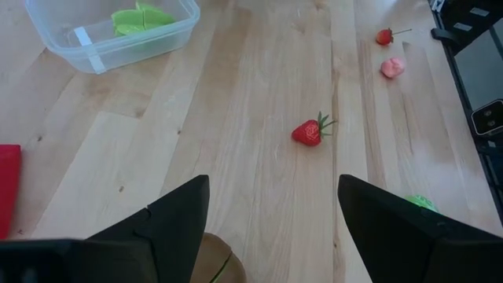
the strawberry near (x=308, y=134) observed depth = 0.299 m
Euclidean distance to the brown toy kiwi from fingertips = 0.122 m
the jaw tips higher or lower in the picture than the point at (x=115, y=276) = higher
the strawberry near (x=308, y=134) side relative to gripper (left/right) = right
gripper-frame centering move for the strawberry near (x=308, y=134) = right: 0.054 m and down: 0.036 m
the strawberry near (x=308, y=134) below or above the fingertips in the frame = above
